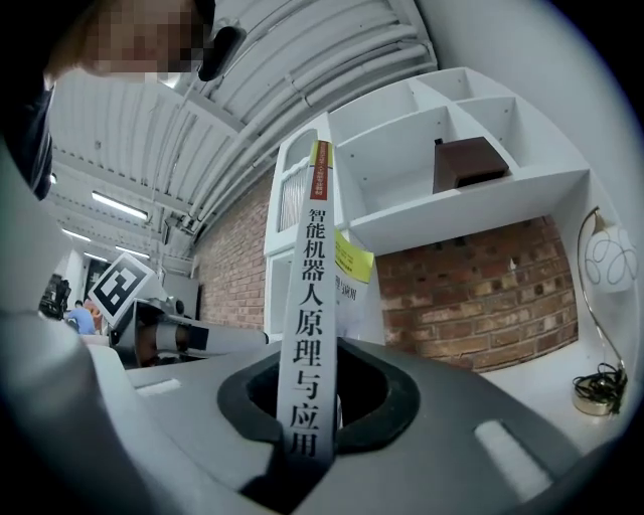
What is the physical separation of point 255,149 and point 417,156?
1.431 meters

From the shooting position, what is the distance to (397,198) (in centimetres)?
52.9

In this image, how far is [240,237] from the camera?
138.5cm

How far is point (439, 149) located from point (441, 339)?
0.539m

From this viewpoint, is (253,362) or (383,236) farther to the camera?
(383,236)

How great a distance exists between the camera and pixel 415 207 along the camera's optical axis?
269 mm

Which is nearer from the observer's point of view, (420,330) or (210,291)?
(420,330)

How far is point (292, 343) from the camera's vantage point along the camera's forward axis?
68 millimetres

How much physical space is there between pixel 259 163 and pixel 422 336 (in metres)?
1.893

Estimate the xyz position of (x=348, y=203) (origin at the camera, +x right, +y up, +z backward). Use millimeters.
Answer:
(73, 151, -388)

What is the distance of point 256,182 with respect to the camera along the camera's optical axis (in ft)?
5.165

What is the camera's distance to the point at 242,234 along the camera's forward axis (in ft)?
4.573

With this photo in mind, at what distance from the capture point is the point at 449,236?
0.392 meters

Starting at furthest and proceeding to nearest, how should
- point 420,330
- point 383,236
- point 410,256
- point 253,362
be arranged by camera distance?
1. point 410,256
2. point 420,330
3. point 383,236
4. point 253,362

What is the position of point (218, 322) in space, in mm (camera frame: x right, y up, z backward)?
(-1035, -629, -1304)

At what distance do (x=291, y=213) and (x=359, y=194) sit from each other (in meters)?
0.279

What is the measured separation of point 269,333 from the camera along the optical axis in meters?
0.412
